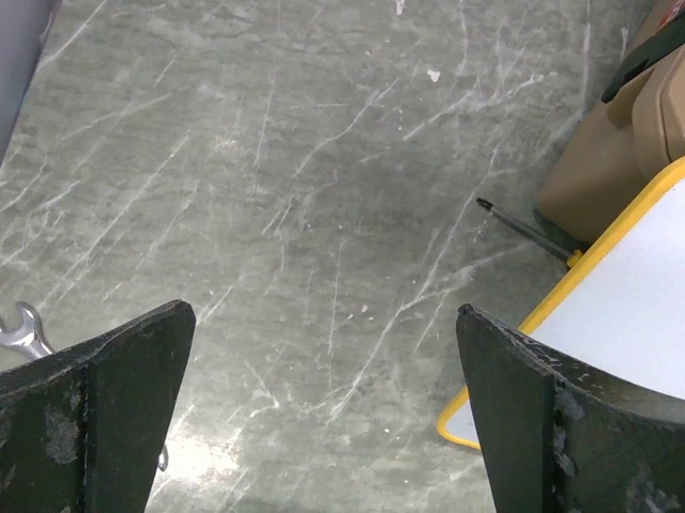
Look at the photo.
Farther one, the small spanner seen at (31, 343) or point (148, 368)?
The small spanner seen at (31, 343)
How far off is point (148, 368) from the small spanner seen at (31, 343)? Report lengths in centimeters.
~30.7 cm
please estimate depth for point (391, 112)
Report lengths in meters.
~0.412 m
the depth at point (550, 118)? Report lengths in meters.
~0.433 m
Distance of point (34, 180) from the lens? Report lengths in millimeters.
~366 mm
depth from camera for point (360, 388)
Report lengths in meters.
~0.382 m
